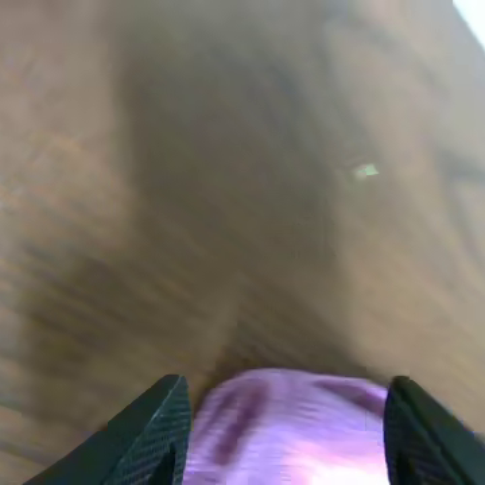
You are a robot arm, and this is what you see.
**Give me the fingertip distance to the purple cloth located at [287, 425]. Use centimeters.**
8 cm

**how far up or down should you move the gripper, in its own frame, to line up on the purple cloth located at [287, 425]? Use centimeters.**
down: 6 cm

